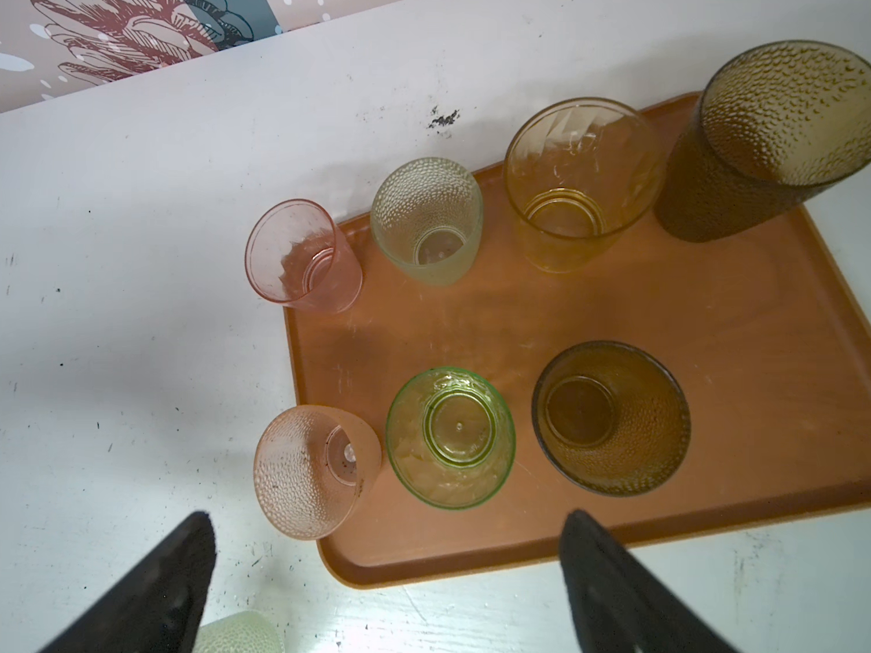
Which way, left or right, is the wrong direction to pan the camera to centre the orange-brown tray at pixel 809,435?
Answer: Left
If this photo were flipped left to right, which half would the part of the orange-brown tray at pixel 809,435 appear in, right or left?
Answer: Left
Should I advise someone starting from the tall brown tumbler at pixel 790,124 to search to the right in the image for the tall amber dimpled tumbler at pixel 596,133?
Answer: No
